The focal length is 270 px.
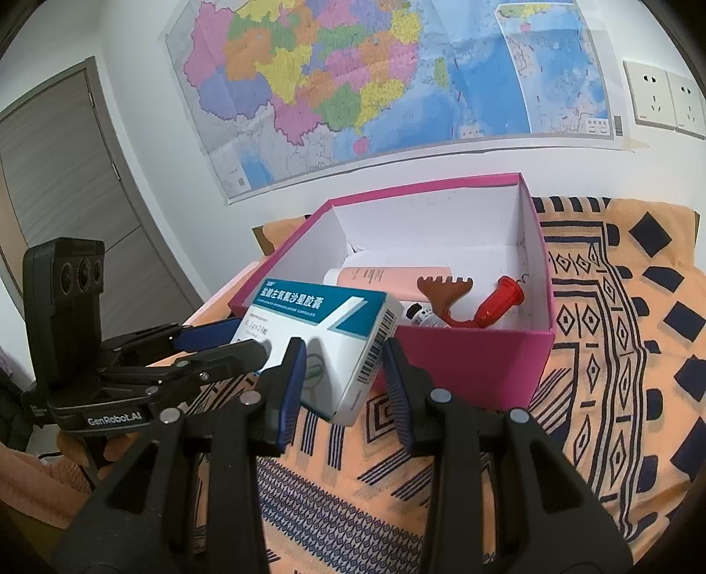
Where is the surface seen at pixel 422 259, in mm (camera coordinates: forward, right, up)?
(383, 116, 26)

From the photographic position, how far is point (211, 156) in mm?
667

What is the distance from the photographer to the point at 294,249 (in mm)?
362

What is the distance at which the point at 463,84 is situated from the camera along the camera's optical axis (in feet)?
0.890

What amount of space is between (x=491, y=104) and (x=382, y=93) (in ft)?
0.543

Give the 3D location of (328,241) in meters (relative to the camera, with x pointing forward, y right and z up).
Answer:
(0.424, -0.022, 0.056)

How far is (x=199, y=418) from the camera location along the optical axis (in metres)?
0.070

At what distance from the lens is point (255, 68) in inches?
16.27

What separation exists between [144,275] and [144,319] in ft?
0.754

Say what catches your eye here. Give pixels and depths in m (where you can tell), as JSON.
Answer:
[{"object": "small bottle", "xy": [424, 316], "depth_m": 0.243}, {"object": "pink box", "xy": [463, 362], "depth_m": 0.156}, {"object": "medicine box", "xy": [327, 349], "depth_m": 0.129}, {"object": "grey door", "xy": [66, 199]}, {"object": "orange patterned cloth", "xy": [618, 353]}, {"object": "pink tube", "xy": [397, 278], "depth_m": 0.333}]

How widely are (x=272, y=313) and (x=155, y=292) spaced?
1.400 m

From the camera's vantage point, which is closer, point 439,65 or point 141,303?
point 439,65

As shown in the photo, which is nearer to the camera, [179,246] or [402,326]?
[402,326]

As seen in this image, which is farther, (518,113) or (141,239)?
(141,239)

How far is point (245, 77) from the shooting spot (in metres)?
0.438

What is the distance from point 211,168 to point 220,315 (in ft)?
1.601

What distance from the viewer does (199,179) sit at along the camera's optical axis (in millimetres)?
779

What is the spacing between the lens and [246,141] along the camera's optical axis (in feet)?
1.836
